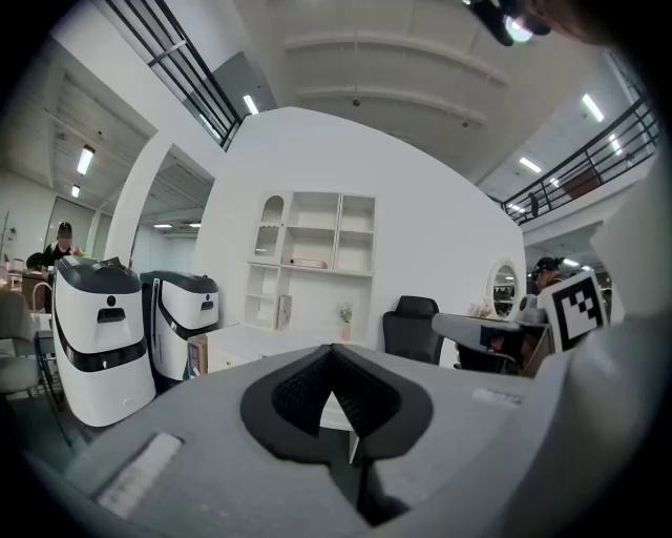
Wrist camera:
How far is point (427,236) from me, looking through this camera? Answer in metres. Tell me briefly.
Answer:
About 1.37 m from the camera.
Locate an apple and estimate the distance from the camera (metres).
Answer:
There isn't an apple in this view.
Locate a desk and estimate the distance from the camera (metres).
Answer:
(246,343), 0.82 m
